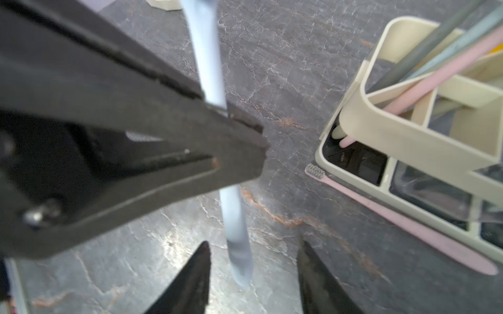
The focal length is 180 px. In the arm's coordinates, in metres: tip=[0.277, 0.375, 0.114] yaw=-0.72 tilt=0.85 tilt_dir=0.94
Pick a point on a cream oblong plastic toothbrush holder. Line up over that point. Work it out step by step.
Cream oblong plastic toothbrush holder: pixel (381, 117)
Where the gripper would land: (263, 240)
Error right in the picture ≈ 0.075 m
Error up in the picture ≈ 0.068 m
Picture right, in the arm's axes = (cos(yaw), sin(yaw)) = (cos(-0.72), sin(-0.72)) = (0.752, -0.659)
Picture up, in the arm's axes = (-sin(yaw), cos(yaw)) = (0.659, 0.752)
Move = error right × picture right + error up × picture up = 0.075 × (0.752, -0.659) + 0.068 × (0.659, 0.752) = (0.101, 0.002) m
Goal = tip + move = (0.277, 0.375) + (0.101, 0.002) = (0.378, 0.377) m
Distance to move = √(0.101² + 0.002²) = 0.101 m
Lined up to begin with (within 0.02 m)? 0.101 ≥ 0.02, so no
